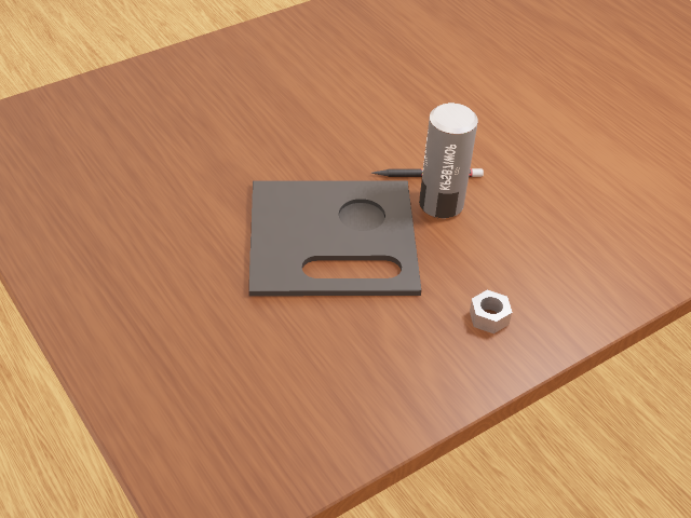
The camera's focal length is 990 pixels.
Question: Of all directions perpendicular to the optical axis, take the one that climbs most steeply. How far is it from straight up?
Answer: approx. 46°

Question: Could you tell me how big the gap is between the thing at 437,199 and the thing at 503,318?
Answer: approx. 13.1 centimetres

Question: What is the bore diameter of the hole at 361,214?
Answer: approx. 5.4 centimetres

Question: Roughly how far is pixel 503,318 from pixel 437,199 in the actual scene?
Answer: approx. 17.7 centimetres

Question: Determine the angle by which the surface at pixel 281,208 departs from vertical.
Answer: approx. 90°

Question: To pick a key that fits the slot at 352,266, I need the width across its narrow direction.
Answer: approx. 3.5 centimetres

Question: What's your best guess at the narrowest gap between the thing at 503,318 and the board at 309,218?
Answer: approx. 5.5 centimetres

